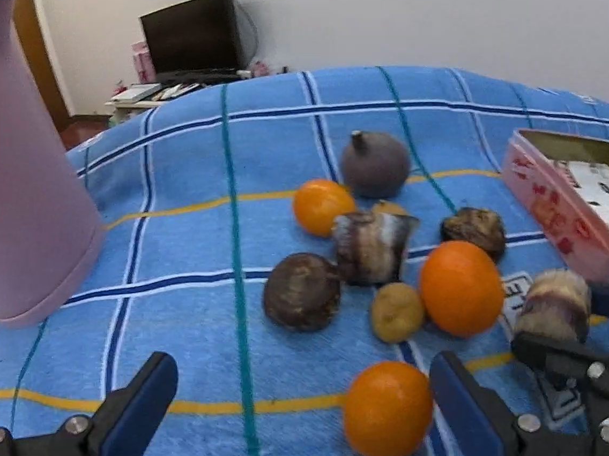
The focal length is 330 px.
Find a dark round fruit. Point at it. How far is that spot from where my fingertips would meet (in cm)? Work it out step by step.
Where the fingertips would meet: at (302, 349), depth ~ 13.1 cm
Dark round fruit: at (301, 295), depth ~ 15.6 cm
Ahead = object depth - fingertip depth = 15.6 - 13.1 = 2.5 cm
Right of the fingertips ~ 0.0 cm
Down from the fingertips ~ -2.0 cm
Distance = sqrt(ahead**2 + right**2 + down**2) = sqrt(2.5**2 + 0.0**2 + (-2.0)**2) = 3.2 cm
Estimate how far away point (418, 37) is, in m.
1.014
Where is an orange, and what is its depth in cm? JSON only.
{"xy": [387, 407], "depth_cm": 10.5}
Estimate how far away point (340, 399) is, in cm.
13.9
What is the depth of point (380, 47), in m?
1.130
